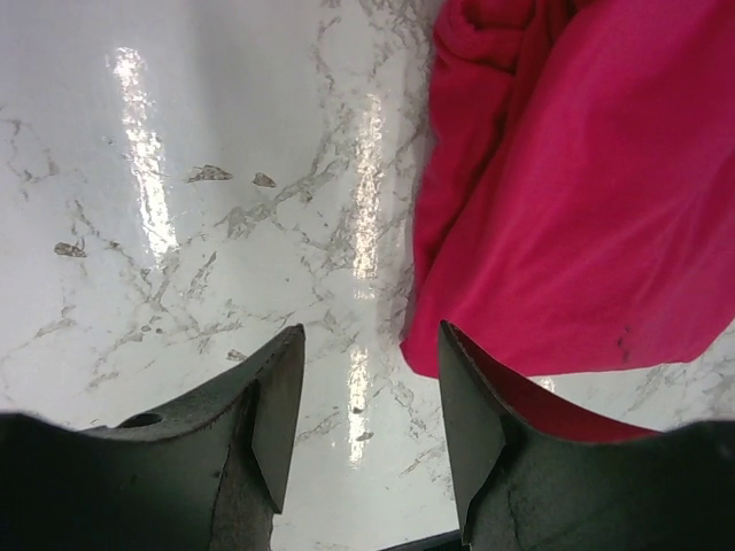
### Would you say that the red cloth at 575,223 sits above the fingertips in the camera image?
yes

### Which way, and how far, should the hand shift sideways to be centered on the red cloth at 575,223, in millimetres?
89 mm right

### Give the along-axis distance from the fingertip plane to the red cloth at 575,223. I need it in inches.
2.4 in

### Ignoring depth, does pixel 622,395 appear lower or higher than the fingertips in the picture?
lower

